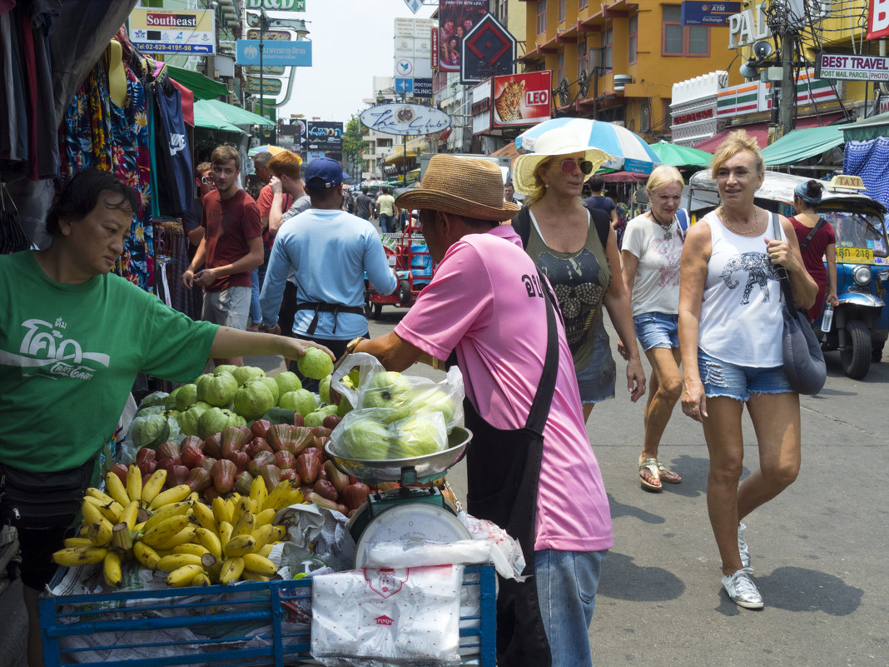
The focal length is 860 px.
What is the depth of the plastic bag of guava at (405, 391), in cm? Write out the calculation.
Opposite edges: (331, 381), (462, 399)
Real size ≈ 37.5 cm
Size in the image = sqrt((462 - 331)^2 + (399 - 381)^2) = 132 px
Distance = focal length * real size / size in the image = 860 * 37.5 / 132 = 244.3 cm
